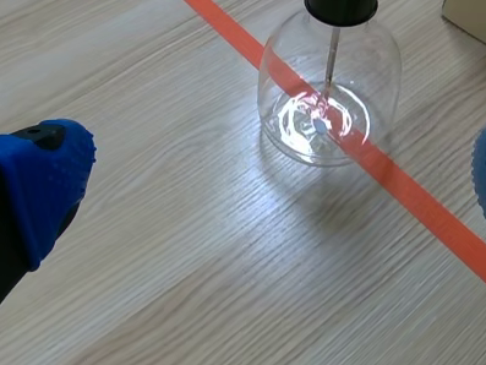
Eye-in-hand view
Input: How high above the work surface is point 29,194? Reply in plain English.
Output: Point 29,194 is 0.220 m above the work surface.
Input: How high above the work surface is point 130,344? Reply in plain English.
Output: Measured up from the work surface, point 130,344 is at 0.000 m.
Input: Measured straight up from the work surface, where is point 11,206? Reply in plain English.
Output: Relative to the work surface, the height of point 11,206 is 0.222 m.
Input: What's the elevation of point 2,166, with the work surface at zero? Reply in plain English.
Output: Relative to the work surface, the height of point 2,166 is 0.228 m.
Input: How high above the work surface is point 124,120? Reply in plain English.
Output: Measured up from the work surface, point 124,120 is at 0.000 m.
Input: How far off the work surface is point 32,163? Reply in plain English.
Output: Relative to the work surface, the height of point 32,163 is 0.224 m.
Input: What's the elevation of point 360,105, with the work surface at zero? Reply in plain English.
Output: Point 360,105 is 0.059 m above the work surface.
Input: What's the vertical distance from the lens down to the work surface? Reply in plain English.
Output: The lens's height over the work surface is 0.298 m.
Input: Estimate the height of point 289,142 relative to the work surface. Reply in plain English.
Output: Point 289,142 is 0.024 m above the work surface.
